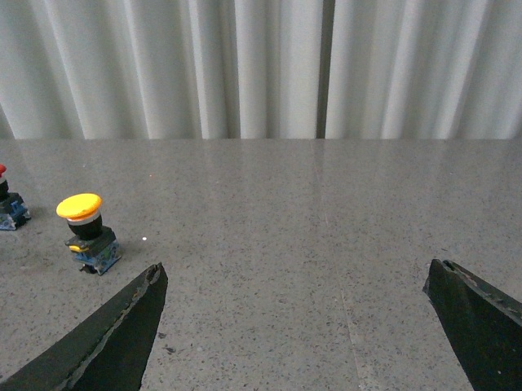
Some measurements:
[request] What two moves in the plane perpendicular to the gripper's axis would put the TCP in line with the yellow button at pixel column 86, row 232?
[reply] To center the yellow button at pixel column 86, row 232 on the tool axis, the gripper moves 18 cm to the left and 11 cm down.
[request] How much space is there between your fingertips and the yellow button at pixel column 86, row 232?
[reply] The gap from the gripper tips to the yellow button at pixel column 86, row 232 is around 27 cm.
